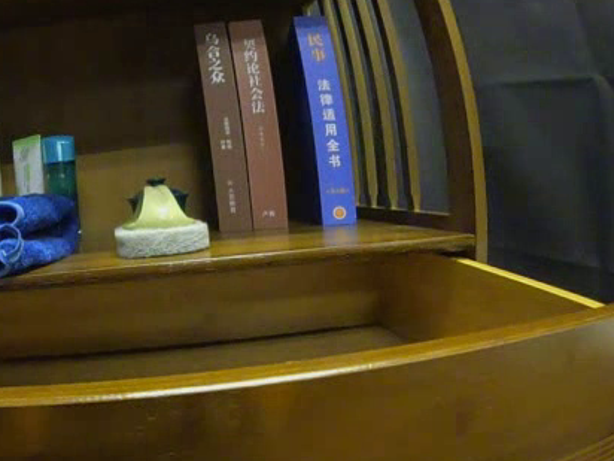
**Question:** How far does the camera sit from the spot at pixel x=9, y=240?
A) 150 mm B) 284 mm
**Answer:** B

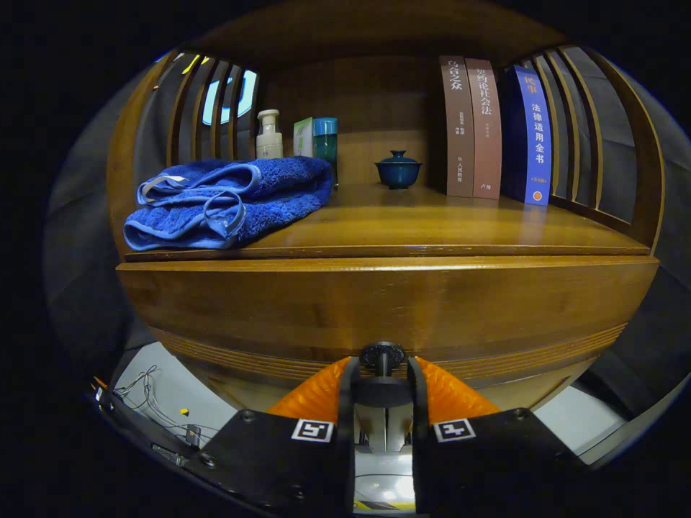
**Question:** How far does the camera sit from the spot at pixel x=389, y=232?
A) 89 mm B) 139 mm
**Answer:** B

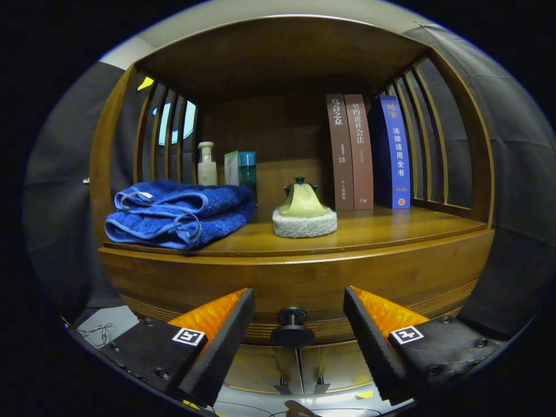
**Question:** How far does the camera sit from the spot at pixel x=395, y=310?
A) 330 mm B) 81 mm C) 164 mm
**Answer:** B

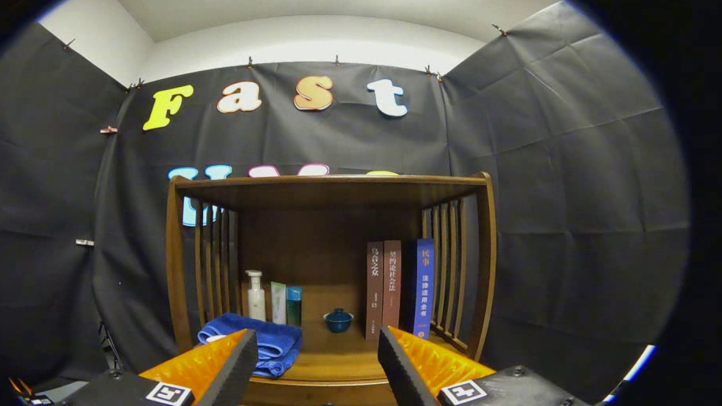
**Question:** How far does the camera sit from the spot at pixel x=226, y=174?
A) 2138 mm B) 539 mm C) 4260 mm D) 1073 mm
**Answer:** D

